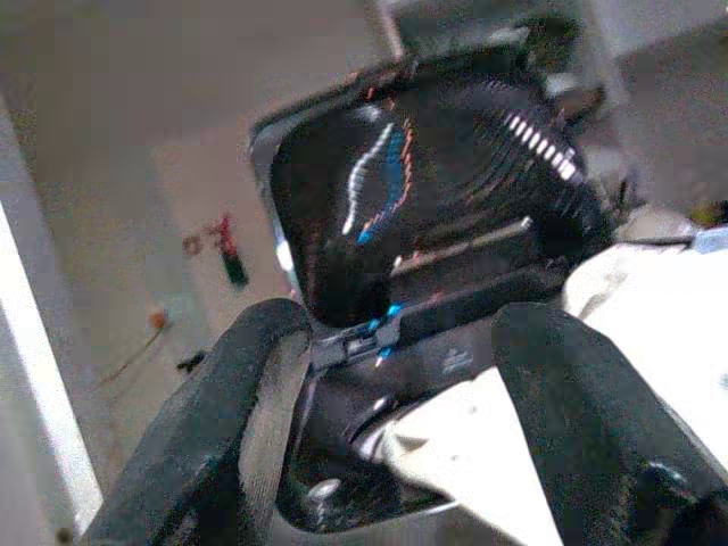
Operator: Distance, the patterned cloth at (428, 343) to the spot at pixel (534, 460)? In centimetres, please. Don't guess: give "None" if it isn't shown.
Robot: None
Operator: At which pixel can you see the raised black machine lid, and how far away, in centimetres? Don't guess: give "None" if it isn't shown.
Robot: (432, 192), 61.0 cm
